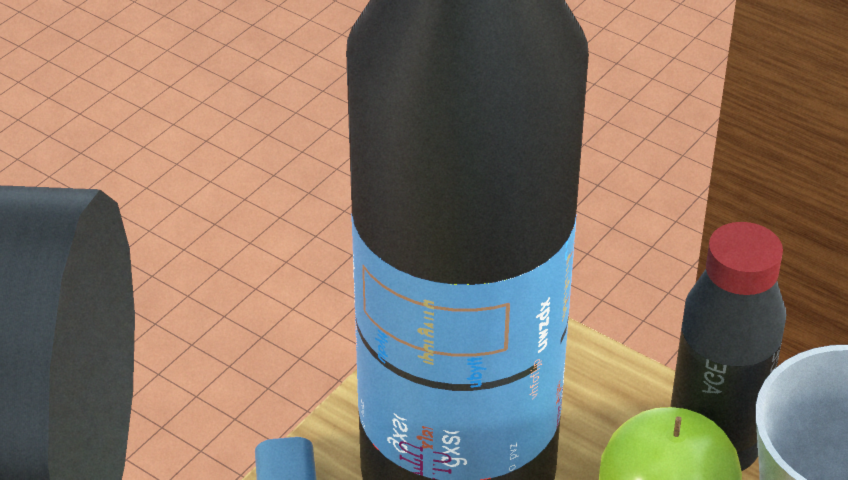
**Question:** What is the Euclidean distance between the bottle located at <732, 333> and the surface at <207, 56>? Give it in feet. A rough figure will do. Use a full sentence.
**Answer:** The real-world distance between the bottle located at <732, 333> and the surface at <207, 56> is approximately 6 feet.

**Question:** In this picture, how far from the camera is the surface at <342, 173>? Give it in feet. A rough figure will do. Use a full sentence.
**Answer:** The estimated depth of the surface at <342, 173> from the camera is 8 feet.

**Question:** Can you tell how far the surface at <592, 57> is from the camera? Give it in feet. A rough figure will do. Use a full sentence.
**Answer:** The estimated depth of the surface at <592, 57> from the camera is 8 feet.

